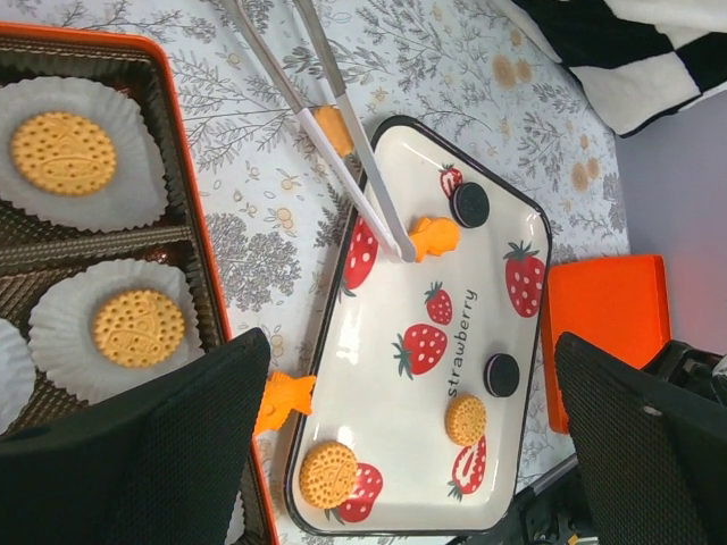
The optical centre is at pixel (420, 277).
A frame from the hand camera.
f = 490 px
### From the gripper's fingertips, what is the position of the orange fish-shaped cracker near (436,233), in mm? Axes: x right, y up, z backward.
(17, 60, -300)

